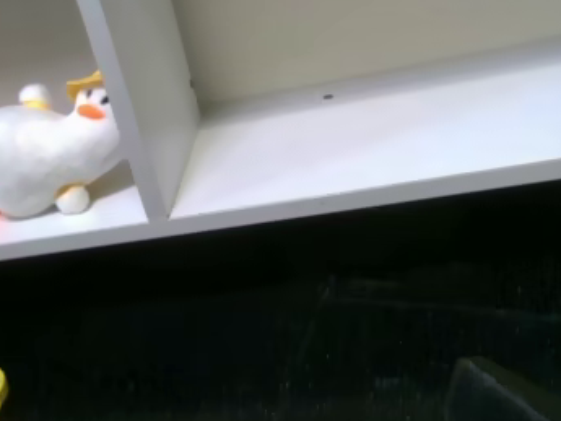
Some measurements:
The lateral correction needed for the white goose plush is to the left.
Along where the gripper points, the separation between its tips and the white goose plush is 23.7 cm.
